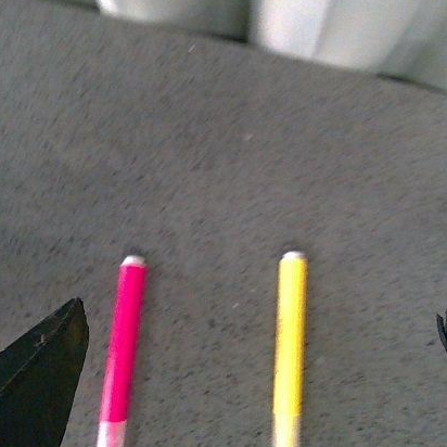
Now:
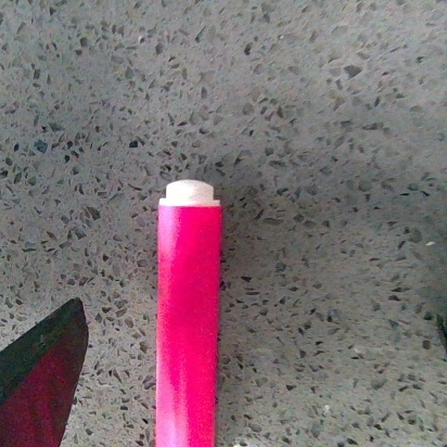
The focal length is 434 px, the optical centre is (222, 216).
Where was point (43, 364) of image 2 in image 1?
on the gripper
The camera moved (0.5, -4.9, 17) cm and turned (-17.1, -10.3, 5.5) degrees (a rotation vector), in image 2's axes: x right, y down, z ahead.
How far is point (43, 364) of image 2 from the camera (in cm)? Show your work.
Same point in image 1: it moves with the camera, so can't triangulate
Depth by eye ≈ 7.9 cm
